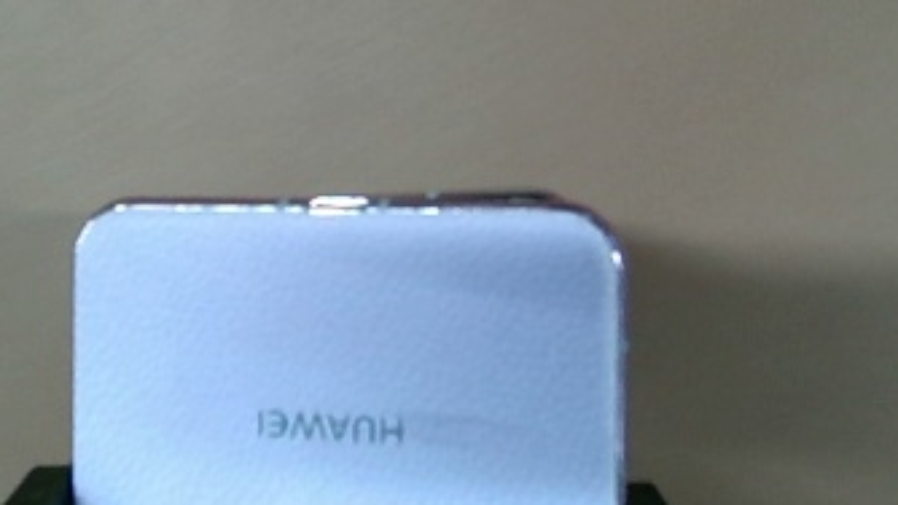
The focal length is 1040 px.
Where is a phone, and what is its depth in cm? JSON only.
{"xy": [350, 398], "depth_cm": 13.1}
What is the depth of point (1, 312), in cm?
19.4
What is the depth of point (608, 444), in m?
0.128
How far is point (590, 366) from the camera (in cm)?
12.8
